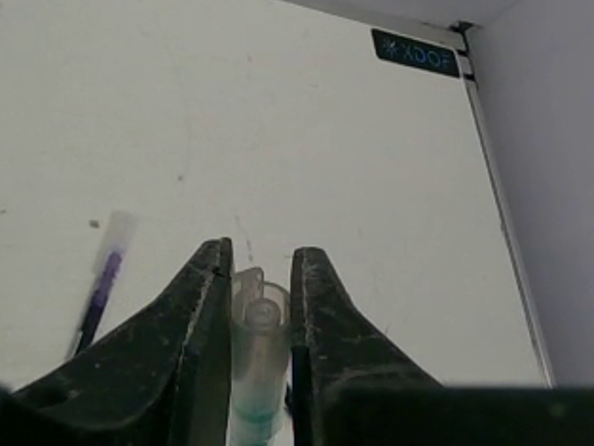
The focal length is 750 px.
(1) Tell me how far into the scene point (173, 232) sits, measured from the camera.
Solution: 49.9 centimeters
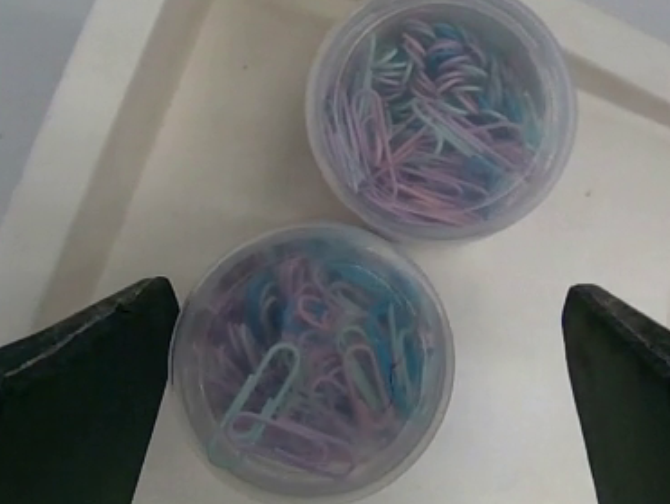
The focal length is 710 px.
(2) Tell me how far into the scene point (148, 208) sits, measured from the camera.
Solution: 20.1 centimeters
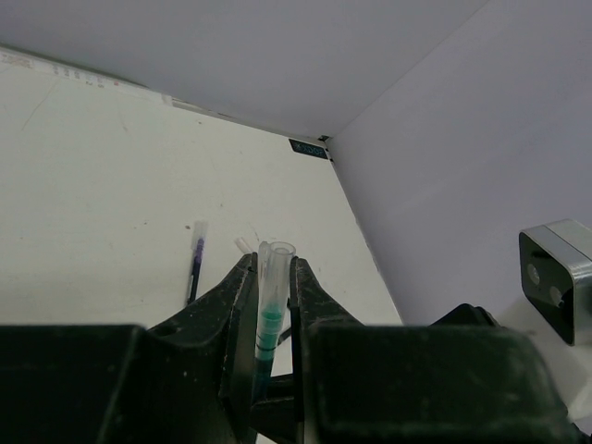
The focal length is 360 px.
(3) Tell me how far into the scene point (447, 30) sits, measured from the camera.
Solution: 67.1 centimeters
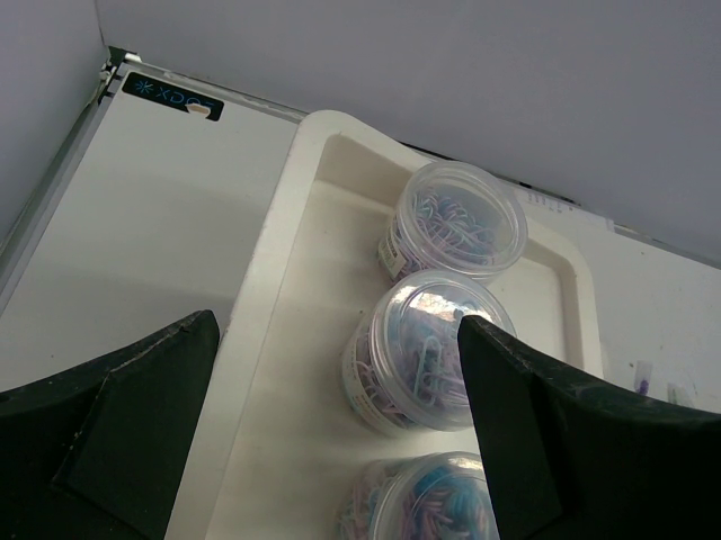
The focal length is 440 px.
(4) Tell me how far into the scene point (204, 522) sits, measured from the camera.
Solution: 13.0 centimeters
